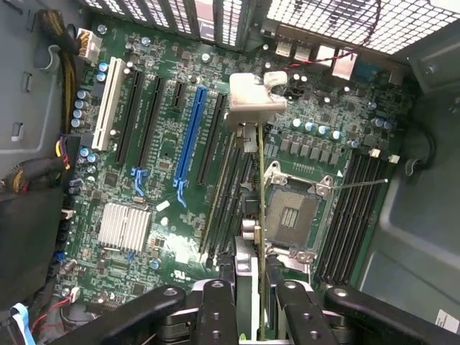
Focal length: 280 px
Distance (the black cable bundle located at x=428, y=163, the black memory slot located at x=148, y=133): 0.255 metres
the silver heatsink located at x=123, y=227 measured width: 0.044 metres
